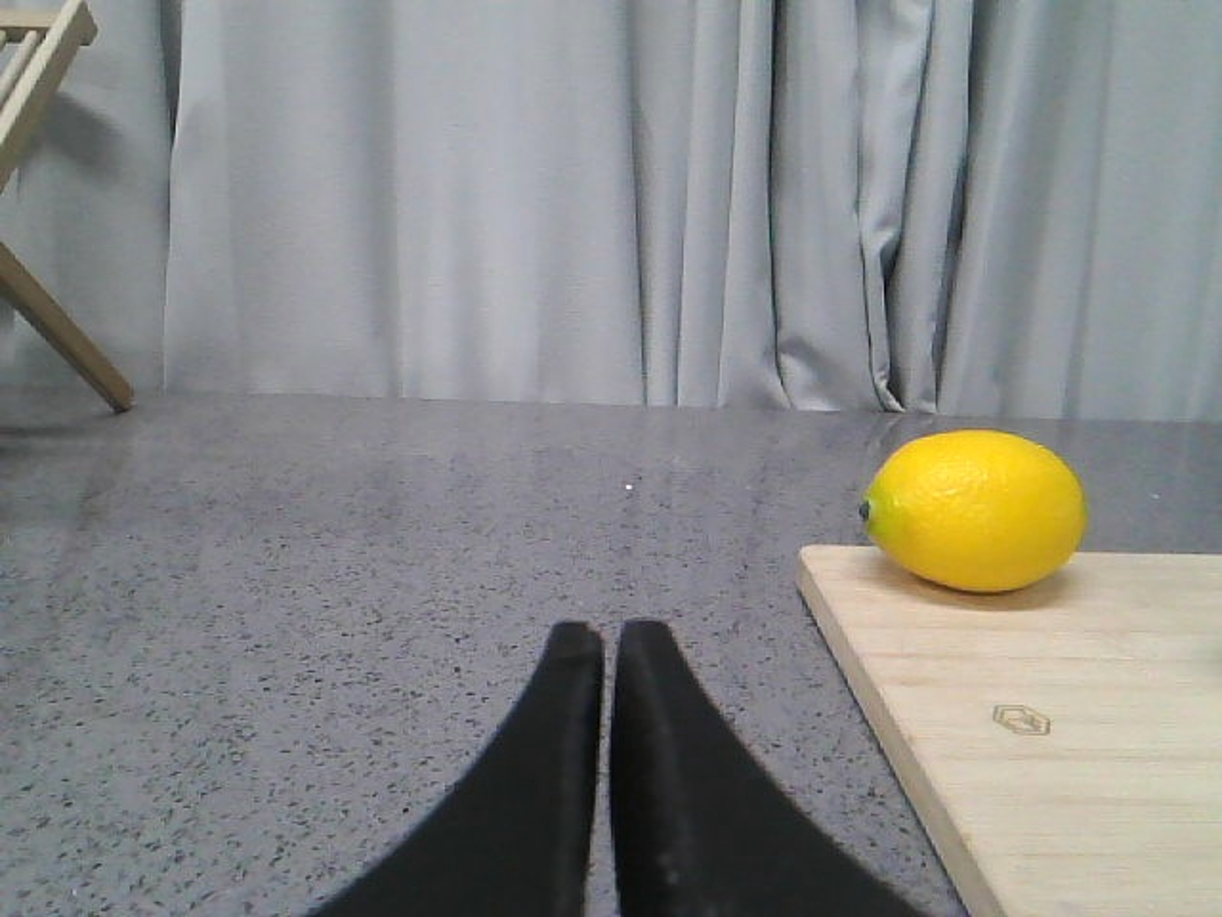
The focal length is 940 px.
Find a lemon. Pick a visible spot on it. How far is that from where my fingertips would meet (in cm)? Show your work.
Where the fingertips would meet: pixel (608, 687), depth ≈ 11.6 cm
Lemon: pixel (978, 511), depth ≈ 35.7 cm
Forward = object depth − fingertip depth = 35.7 − 11.6 = 24.1 cm
Right of the fingertips ≈ 13.9 cm
Down from the fingertips ≈ 0.1 cm
Total distance = √(forward² + right² + down²) = √(24.1² + 13.9² + 0.1²) = 27.8 cm
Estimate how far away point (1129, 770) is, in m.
0.277
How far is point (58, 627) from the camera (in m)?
0.377
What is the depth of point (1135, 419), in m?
0.789
